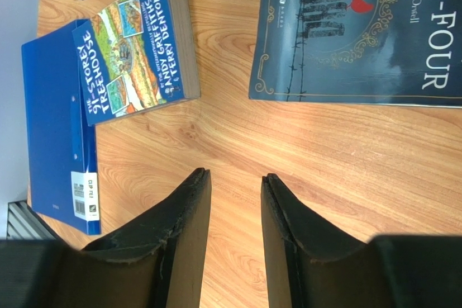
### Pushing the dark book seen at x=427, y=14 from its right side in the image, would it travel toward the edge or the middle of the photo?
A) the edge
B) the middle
B

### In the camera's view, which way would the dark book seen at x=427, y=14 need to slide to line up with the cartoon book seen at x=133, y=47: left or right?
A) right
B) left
B

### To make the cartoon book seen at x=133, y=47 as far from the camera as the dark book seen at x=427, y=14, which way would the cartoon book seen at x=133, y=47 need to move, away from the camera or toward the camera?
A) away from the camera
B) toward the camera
B

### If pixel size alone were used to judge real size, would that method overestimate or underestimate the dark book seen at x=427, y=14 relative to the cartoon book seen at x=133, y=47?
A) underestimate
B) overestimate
B

